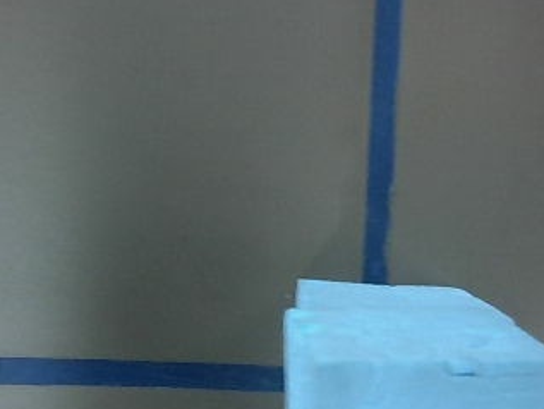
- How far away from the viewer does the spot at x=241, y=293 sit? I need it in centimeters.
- Maybe 29.4 cm.
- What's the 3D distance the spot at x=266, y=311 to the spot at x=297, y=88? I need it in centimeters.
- Around 8.3 cm.
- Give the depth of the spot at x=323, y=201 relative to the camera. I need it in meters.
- 0.293 m or so.
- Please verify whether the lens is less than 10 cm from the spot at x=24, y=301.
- No.
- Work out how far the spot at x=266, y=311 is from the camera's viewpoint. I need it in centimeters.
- 29.5 cm or so.
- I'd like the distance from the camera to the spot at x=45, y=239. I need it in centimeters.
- Its depth is about 29.0 cm.
